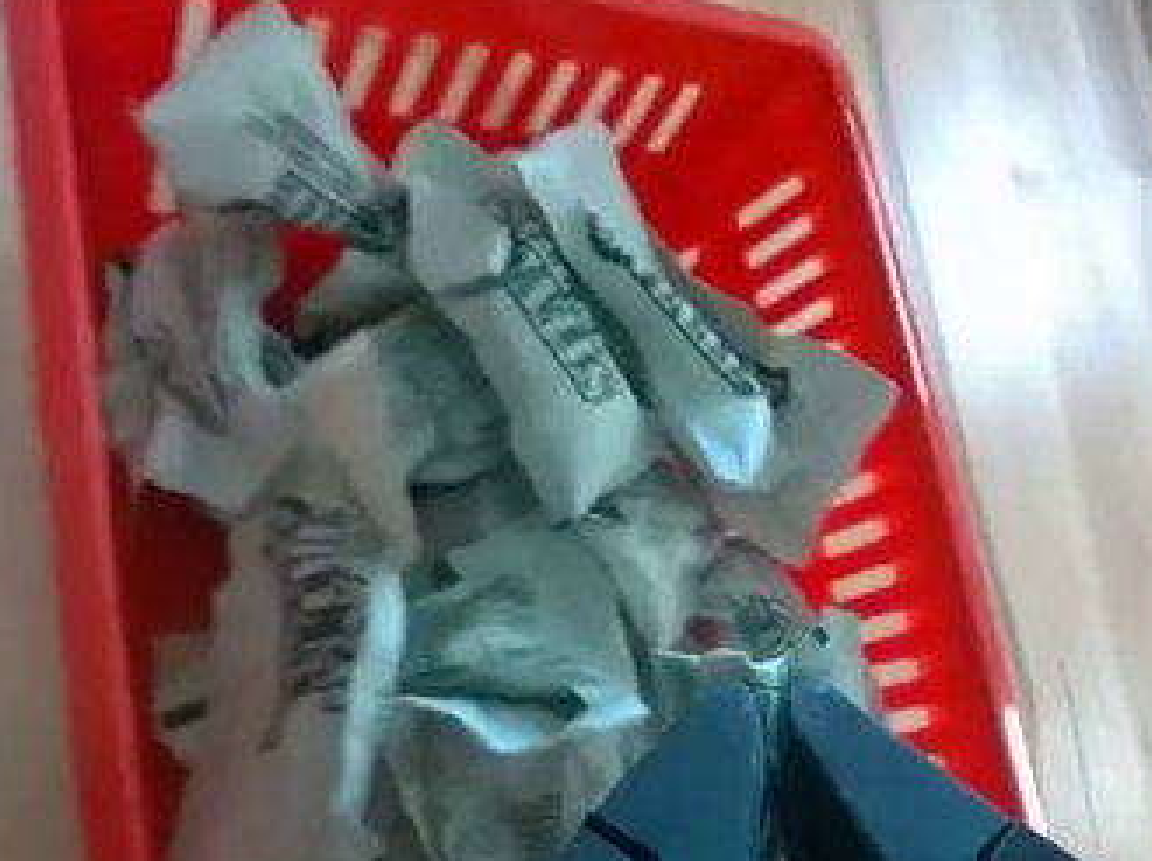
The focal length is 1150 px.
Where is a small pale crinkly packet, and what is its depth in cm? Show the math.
Position in the image: (250, 131)
Edge pixels: (194, 202), (349, 113)
Size in pixels = √((349 − 194)² + (202 − 113)²) = 179 px
Actual size ≈ 2.2 cm
Distance = focal length × actual size ÷ size in pixels = 1150 × 2.2 ÷ 179 = 14.1 cm
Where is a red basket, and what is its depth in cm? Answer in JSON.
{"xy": [474, 40], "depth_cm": 15.1}
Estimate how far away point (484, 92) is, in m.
0.159
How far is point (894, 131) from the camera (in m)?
0.267
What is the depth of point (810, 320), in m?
0.177
